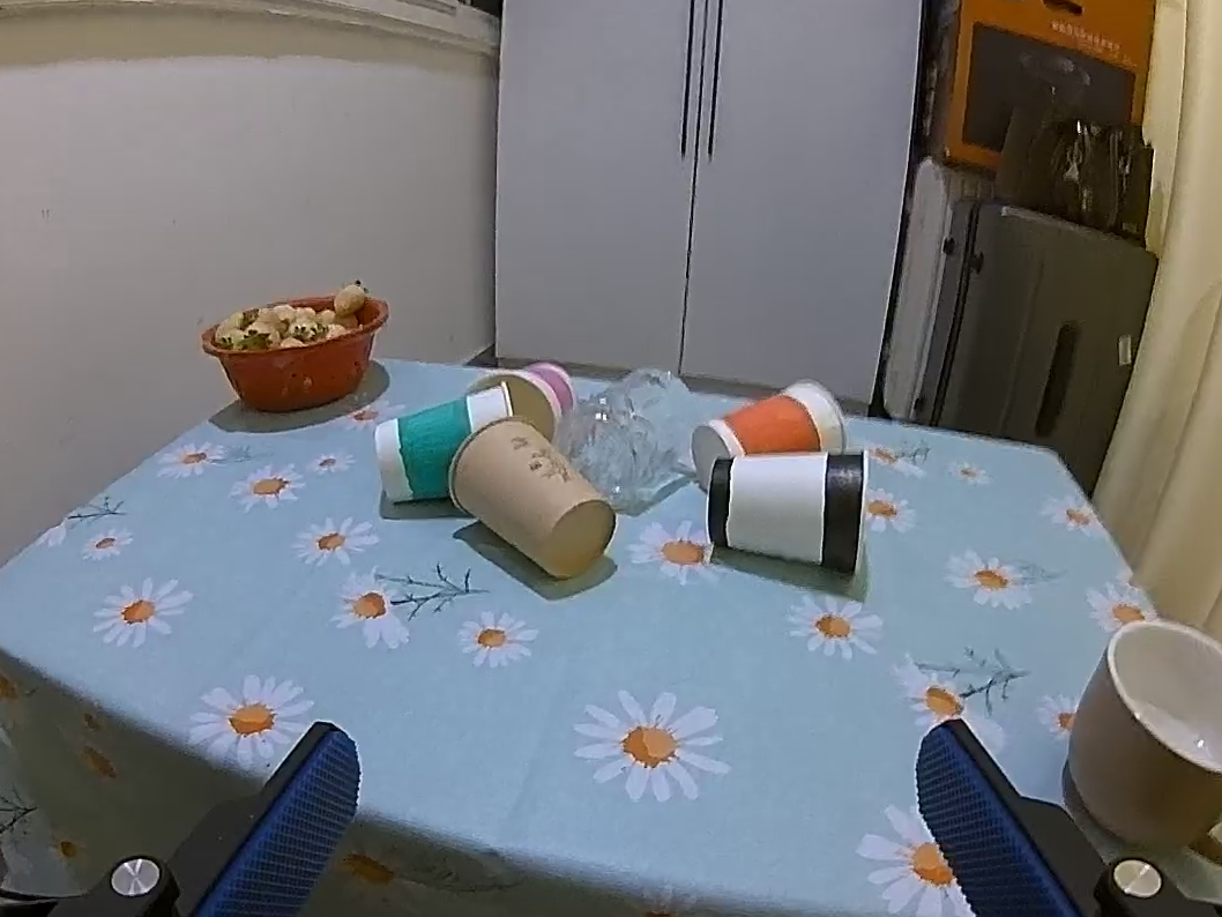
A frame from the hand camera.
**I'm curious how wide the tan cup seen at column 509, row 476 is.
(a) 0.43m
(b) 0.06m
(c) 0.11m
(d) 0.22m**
b

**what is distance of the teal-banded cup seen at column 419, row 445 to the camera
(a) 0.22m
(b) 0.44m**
b

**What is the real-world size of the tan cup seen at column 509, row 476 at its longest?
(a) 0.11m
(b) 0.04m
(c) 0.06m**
a

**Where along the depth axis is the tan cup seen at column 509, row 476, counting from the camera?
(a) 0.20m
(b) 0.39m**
b

